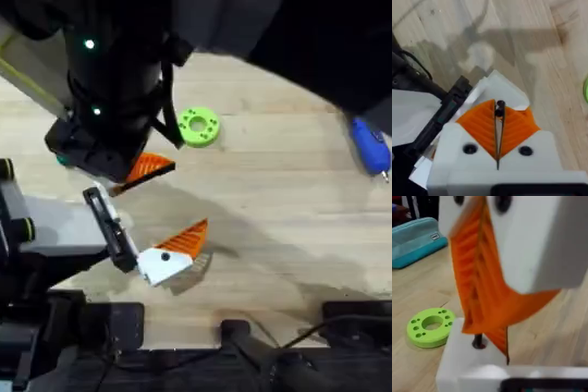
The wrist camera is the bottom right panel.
pixel x=426, y=336 distance to camera:
34.9 centimetres
nearest pick (pixel x=525, y=284, the holder at pixel x=457, y=362):
pixel x=525, y=284
pixel x=393, y=382 depth estimate:
30.5 centimetres
pixel x=491, y=272 depth (from camera):
10.4 centimetres
pixel x=413, y=231 depth:
60.3 centimetres
